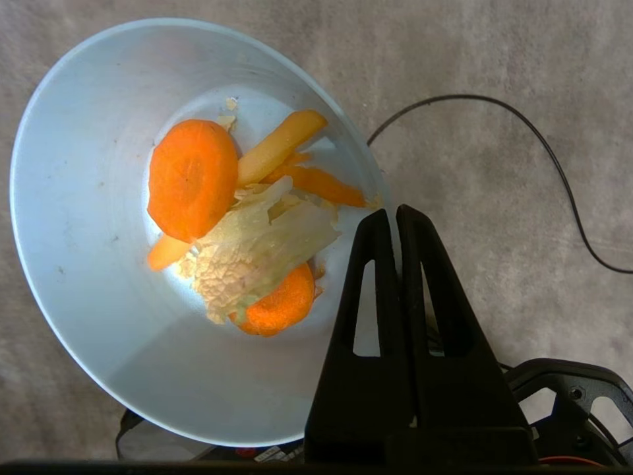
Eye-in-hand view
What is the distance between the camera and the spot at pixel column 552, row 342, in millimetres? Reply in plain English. Somewhere near 819 mm.
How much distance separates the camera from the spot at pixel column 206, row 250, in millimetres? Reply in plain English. Roughly 145 mm.
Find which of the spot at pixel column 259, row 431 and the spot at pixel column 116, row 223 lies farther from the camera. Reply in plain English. The spot at pixel column 116, row 223 is further.
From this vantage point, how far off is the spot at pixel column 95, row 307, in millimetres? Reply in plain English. Depth: 147 mm.
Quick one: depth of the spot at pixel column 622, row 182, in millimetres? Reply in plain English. Depth: 686 mm.
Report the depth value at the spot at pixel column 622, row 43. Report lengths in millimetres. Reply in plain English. Roughly 601 mm from the viewpoint.
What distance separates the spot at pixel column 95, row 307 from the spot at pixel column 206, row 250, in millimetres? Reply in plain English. Close to 41 mm.
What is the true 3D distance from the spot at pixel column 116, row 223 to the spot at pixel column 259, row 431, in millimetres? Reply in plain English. Just about 87 mm.
